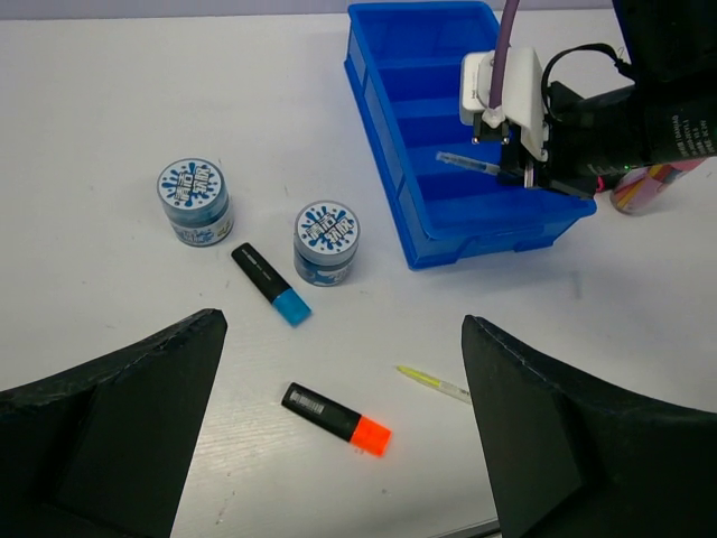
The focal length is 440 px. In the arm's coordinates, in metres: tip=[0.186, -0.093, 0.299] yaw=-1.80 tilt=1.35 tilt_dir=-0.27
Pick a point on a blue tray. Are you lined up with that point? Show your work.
Blue tray: at (454, 213)
Where the gripper would land if lowered straight down: (305, 428)
Offset right in the image ≈ 0.163 m
Offset up in the image ≈ 0.248 m
Image right, in the arm's axes = (cos(yaw), sin(yaw)) = (cos(-1.80), sin(-1.80)) = (-0.227, -0.974)
Image up, in the arm's axes = (-sin(yaw), cos(yaw)) = (0.974, -0.227)
Move = offset right * image right + offset up * image up = 0.163 * (-0.227, -0.974) + 0.248 * (0.974, -0.227) = (0.205, -0.215) m
Goal = tip + move = (0.186, -0.093) + (0.205, -0.215) = (0.391, -0.308) m
Distance to move = sqrt(0.205^2 + (-0.215)^2) = 0.297 m
Lined up (within 0.02 m)? 0.297 >= 0.02, so no
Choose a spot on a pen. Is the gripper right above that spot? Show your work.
Pen: at (427, 380)
Where the gripper would land if lowered straight down: (305, 428)
Offset right in the image ≈ 0.118 m
Offset up in the image ≈ 0.049 m
Image right, in the arm's axes = (cos(yaw), sin(yaw)) = (cos(-1.80), sin(-1.80)) = (-0.227, -0.974)
Image up, in the arm's axes = (-sin(yaw), cos(yaw)) = (0.974, -0.227)
Move = offset right * image right + offset up * image up = 0.118 * (-0.227, -0.974) + 0.049 * (0.974, -0.227) = (0.021, -0.126) m
Goal = tip + move = (0.186, -0.093) + (0.021, -0.126) = (0.207, -0.219) m
Distance to move = sqrt(0.021^2 + (-0.126)^2) = 0.128 m
Lined up (within 0.02 m)? 0.128 >= 0.02, so no
